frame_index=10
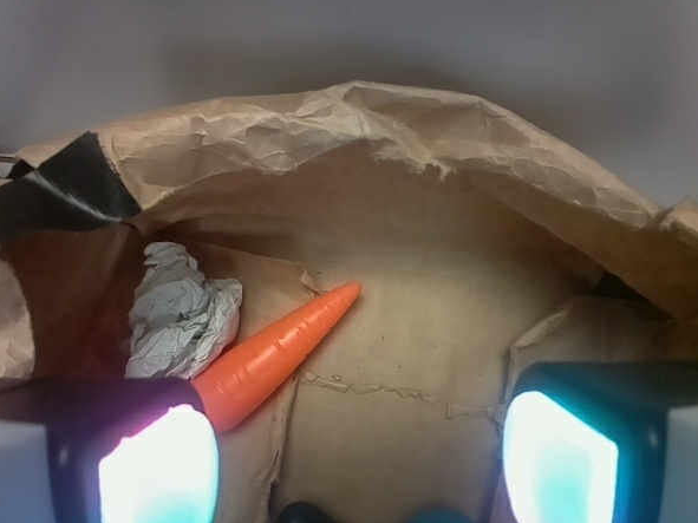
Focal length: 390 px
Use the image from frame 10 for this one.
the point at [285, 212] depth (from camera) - 0.201 meters
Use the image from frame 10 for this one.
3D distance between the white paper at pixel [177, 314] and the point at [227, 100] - 0.105 meters
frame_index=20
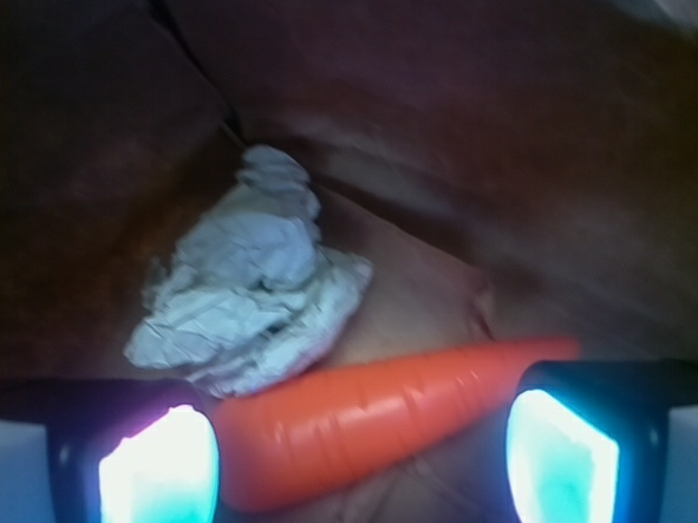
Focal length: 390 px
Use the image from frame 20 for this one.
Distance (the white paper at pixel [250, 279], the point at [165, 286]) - 0.020 meters
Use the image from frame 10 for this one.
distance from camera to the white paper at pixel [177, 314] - 0.172 meters
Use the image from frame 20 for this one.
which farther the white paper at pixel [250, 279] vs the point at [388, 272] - the point at [388, 272]
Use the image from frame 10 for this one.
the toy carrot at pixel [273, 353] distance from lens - 0.175 meters
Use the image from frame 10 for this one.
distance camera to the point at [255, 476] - 0.179 meters
